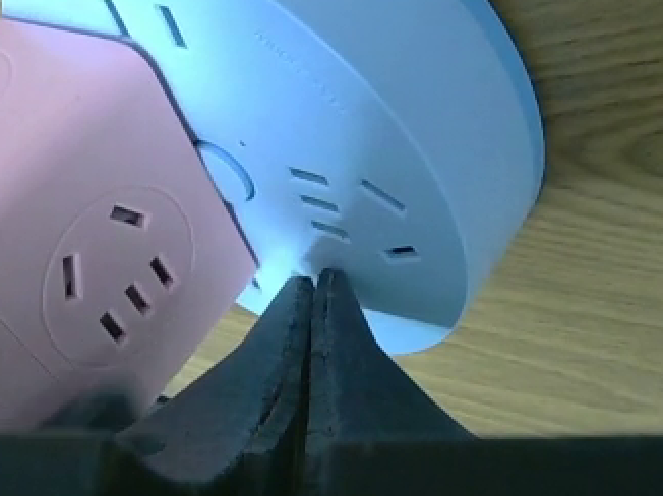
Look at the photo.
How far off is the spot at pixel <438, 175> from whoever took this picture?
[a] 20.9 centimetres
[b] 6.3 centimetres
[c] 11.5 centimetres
[c]

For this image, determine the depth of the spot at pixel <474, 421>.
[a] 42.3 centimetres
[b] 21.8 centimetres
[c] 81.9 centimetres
[b]

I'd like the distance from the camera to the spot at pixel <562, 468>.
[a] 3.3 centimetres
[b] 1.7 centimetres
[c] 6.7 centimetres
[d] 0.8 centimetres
[a]

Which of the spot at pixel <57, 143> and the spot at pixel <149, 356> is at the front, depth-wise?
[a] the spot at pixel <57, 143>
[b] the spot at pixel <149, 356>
[a]

